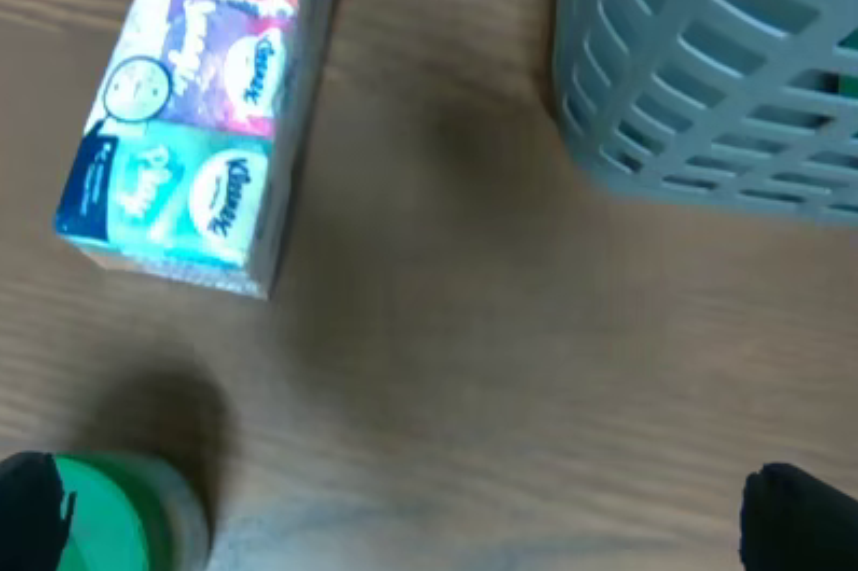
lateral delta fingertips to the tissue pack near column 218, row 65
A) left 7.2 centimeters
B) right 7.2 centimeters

A

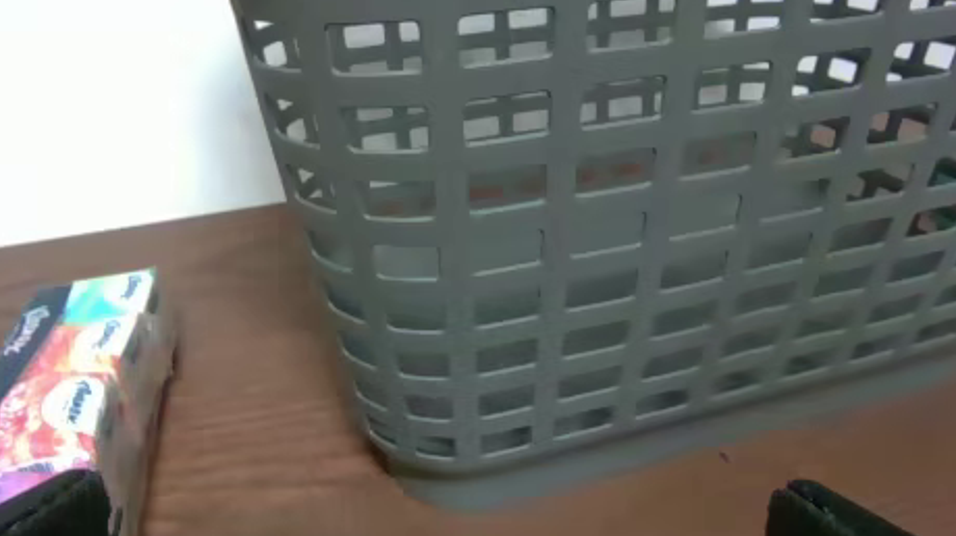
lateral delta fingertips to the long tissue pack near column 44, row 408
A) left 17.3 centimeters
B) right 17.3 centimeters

A

